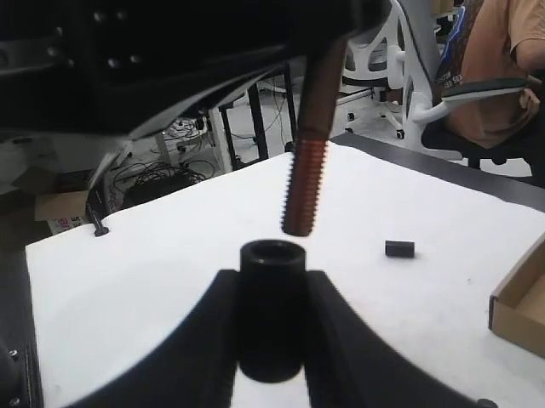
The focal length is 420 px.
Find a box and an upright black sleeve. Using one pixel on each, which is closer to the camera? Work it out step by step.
Box: pixel (519, 298), depth ≈ 41.1 cm
Upright black sleeve: pixel (270, 326), depth ≈ 10.3 cm
Comparison: 10.3 < 41.1
Closer to the camera: upright black sleeve
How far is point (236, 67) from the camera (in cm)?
11.0
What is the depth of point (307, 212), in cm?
11.2
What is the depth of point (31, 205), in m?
2.163
